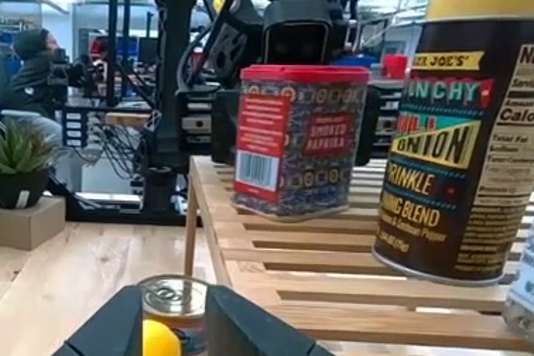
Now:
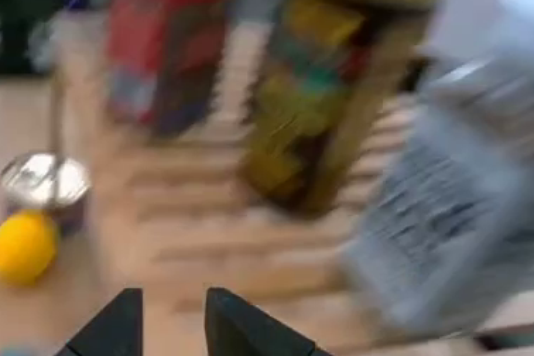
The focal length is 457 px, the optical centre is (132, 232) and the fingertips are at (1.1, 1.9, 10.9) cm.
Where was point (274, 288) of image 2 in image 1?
[426, 335]
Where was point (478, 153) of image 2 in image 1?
out of view
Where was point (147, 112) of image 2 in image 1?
[271, 188]
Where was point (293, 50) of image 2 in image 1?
[417, 98]
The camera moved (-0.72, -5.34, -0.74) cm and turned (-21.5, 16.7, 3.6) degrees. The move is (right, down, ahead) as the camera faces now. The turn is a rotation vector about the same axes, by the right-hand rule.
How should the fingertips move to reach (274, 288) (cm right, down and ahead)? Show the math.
In image 1: (426, 335)
Lens distortion: small
Without the rotation = (426, 335) rotated by (21.5, -16.7, -3.6) degrees = (262, 146)
Parallax in y = 146 - 288 = -142 px
Pixels from centre = 146 - 232 = -86 px
Depth = (focal length * move down - pixels from centre * move ahead) / parallax = (457 * (-5.34) - (-86) * (-0.74)) / (-142) = (-2440.38 - 63.64) / (-142) = -2504.02 / (-142) = 17.6 cm
Right of the camera = (x - centre x) * depth / focal length = (274 - 132) * 17.6 / 457 = 5.5 cm
Down from the camera = (y - centre y) * depth / focal length = (288 - 232) * 17.6 / 457 = 2.2 cm
Offset = (right, down, depth) - fingertips = (5.5, 2.2, 17.6) - (1.1, 1.9, 10.9) = (4.4, 0.3, 6.7) cm
Between the fingers? no
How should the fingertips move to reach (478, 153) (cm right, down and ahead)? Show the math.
In image 1: out of view, so can't triangulate
Estimated depth ≈ 12.1 cm
Right of the camera = (x - centre x) * depth / focal length = (478 - 132) * 12.1 / 457 = 9.2 cm
Down from the camera = (y - centre y) * depth / focal length = (153 - 232) * 12.1 / 457 = -2.1 cm
Offset = (right, down, depth) - fingertips = (9.2, -2.1, 12.1) - (1.1, 1.9, 10.9) = (8.1, -4.0, 1.2) cm
Between the fingers? no
